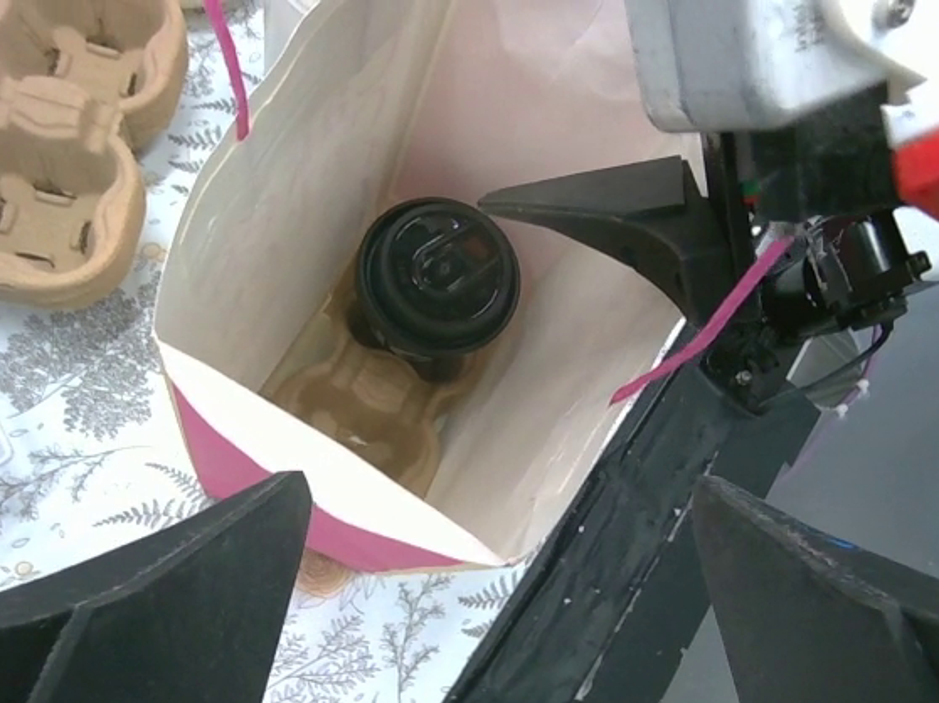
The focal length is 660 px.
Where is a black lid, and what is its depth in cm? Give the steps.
Position in the image: (438, 264)
Edge pixels: (357, 277), (519, 277)
Size in the image = 519 − 357 = 162 px
True size ≈ 8.5 cm
Distance from the camera = focal length × true size / size in the image = 660 × 8.5 / 162 = 34.6 cm
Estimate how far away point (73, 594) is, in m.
0.08
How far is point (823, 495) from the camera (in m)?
0.55
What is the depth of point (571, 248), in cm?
36.0
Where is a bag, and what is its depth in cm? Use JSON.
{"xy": [362, 79], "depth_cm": 27.0}
